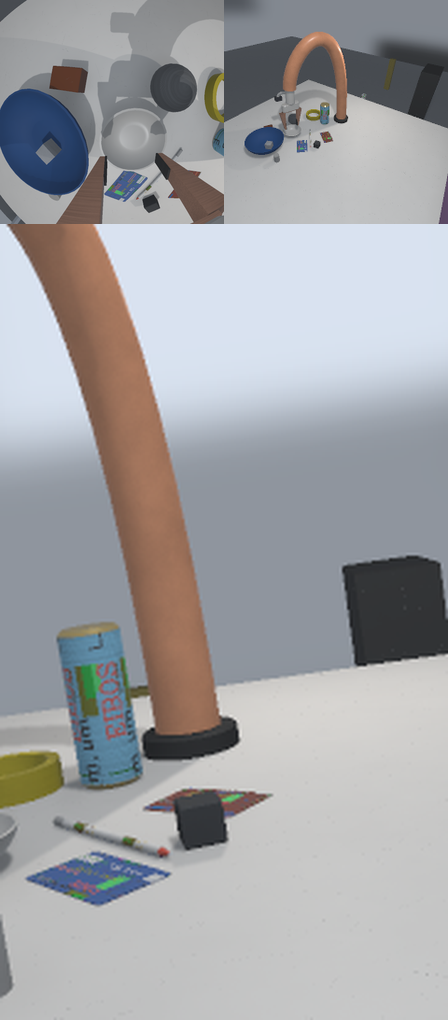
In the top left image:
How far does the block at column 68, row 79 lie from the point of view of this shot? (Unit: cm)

15.1

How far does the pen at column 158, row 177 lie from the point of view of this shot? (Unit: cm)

20.1

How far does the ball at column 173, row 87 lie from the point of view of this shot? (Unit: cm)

12.0

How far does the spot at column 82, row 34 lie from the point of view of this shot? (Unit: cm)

17.3

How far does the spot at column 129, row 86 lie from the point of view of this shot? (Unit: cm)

18.4

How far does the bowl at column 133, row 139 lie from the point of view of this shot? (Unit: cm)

19.2

